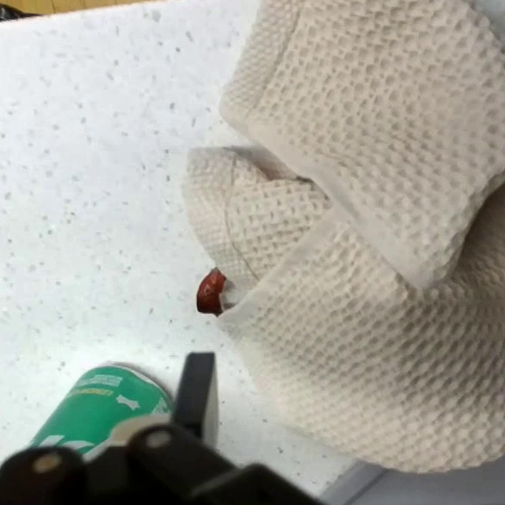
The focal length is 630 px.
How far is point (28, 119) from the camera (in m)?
0.277
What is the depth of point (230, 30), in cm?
24.3
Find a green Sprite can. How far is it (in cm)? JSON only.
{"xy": [114, 394], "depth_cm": 30.0}
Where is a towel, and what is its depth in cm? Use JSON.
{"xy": [394, 230], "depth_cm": 19.9}
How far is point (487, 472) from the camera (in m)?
0.312
